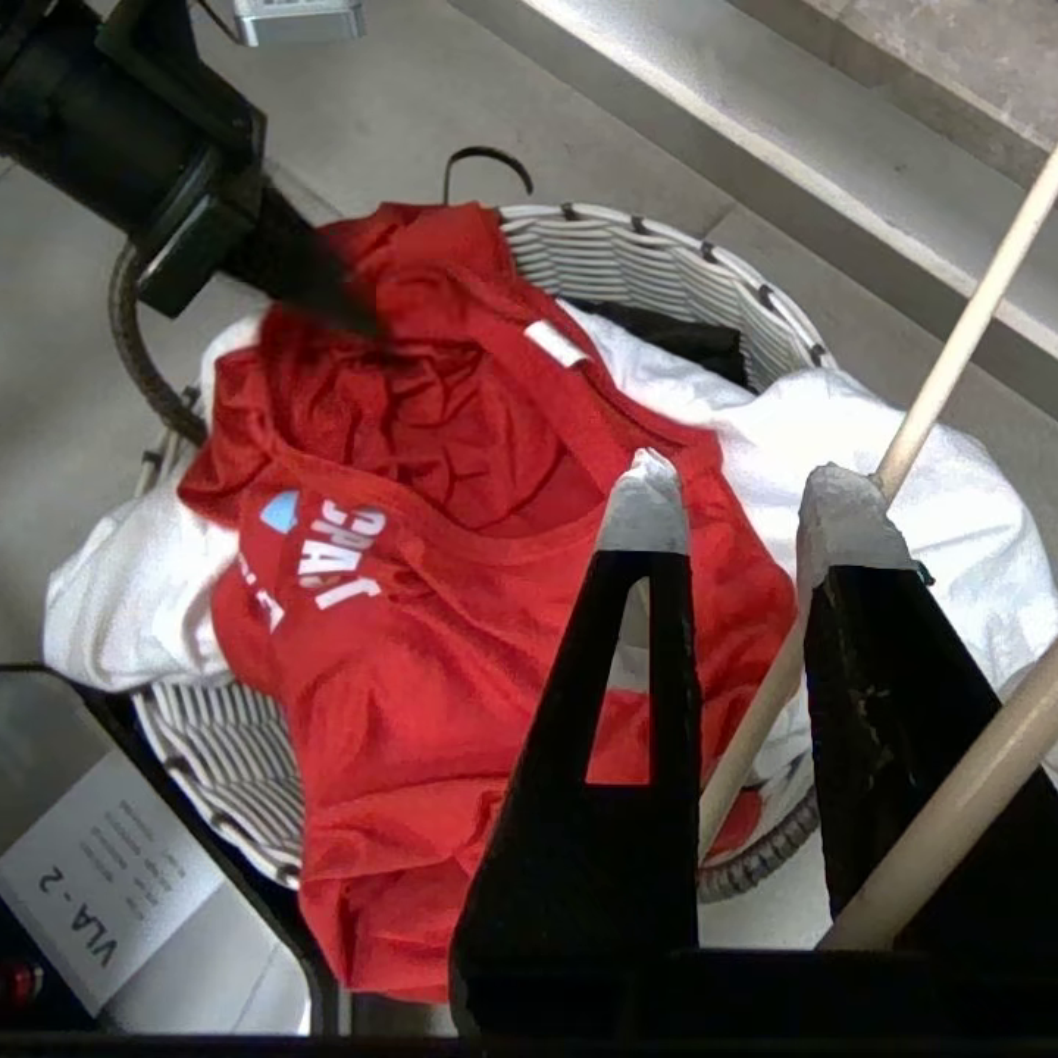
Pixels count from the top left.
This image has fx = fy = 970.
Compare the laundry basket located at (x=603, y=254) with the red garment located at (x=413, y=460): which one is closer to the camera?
The red garment

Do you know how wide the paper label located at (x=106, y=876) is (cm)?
9.8 cm

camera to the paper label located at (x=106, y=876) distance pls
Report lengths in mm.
510 mm

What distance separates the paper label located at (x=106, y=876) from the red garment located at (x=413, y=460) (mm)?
303 mm

